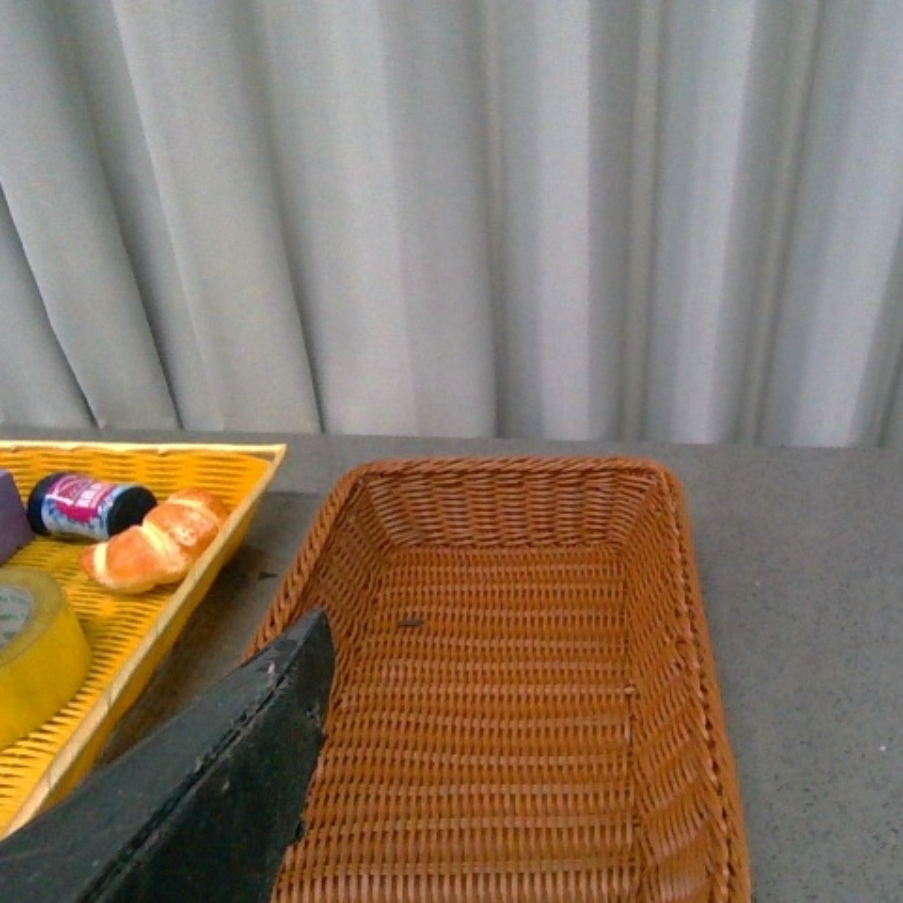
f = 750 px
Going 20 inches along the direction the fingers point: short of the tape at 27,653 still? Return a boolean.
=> false
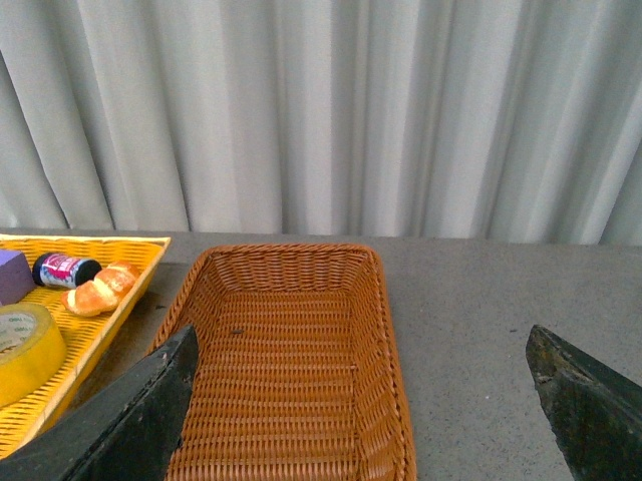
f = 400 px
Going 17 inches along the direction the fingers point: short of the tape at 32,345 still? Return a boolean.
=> false
